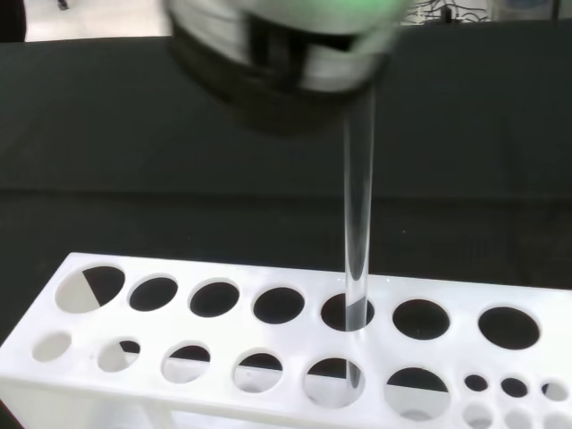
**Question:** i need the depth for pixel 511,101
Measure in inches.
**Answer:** roughly 19.4 inches

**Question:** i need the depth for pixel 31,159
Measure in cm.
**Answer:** roughly 51.5 centimetres

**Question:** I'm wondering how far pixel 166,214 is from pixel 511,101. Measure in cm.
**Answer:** roughly 31.9 centimetres

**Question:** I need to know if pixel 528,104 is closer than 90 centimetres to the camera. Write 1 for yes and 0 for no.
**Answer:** 1

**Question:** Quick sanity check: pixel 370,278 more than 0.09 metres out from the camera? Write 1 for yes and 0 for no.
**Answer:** 1

